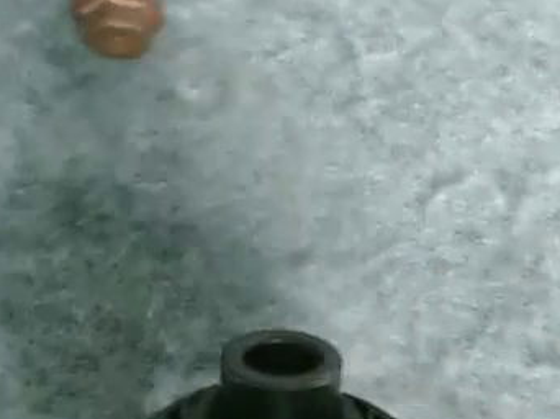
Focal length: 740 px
From the viewpoint of this photo, pixel (351, 303) is 6.5 in away.
Pixel (411, 319) has a depth from the camera of 6.5 in.
The z-distance from the camera to pixel (5, 72) is 7.0 in.
Pixel (146, 207) sits 6.7 in from the camera.
Pixel (180, 76) lies at roughly 7.1 in from the camera.
The direct distance between pixel (146, 207) and pixel (351, 303) works out to 2.0 in.
Relative to the camera, pixel (365, 216) sits at a depth of 6.8 in.
